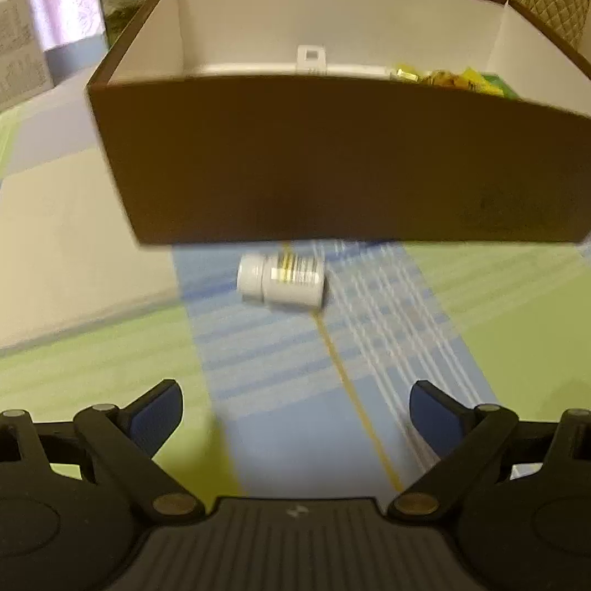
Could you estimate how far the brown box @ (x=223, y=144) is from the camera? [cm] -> 18.9 centimeters
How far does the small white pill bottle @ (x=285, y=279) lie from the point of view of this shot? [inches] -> 8.7 inches
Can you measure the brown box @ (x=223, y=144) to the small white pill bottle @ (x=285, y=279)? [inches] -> 3.1 inches
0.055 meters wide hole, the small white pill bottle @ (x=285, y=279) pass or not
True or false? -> True
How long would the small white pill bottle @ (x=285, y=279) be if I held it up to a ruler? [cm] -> 4.7 centimeters
